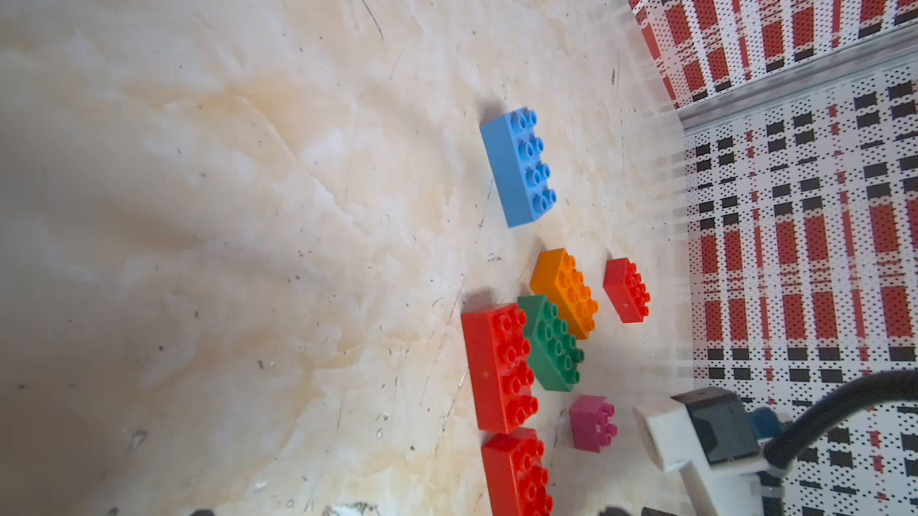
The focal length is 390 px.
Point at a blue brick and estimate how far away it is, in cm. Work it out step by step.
Pixel: (512, 148)
Endpoints: (493, 174), (541, 161)
Size in the image = sqrt((541 - 493)^2 + (174 - 161)^2) = 50 px
True size ≈ 3.3 cm
Depth = focal length * true size / size in the image = 390 * 3.3 / 50 = 25.7 cm
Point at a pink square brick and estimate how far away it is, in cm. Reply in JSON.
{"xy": [593, 428], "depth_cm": 29.9}
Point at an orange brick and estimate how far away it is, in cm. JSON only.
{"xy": [558, 282], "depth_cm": 26.6}
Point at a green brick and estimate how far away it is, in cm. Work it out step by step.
Pixel: (555, 359)
Endpoints: (545, 296), (560, 391)
Size in the image = sqrt((560 - 545)^2 + (391 - 296)^2) = 96 px
True size ≈ 6.6 cm
Depth = focal length * true size / size in the image = 390 * 6.6 / 96 = 26.8 cm
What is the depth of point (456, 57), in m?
0.231
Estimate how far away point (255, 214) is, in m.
0.138
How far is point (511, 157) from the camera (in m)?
0.239
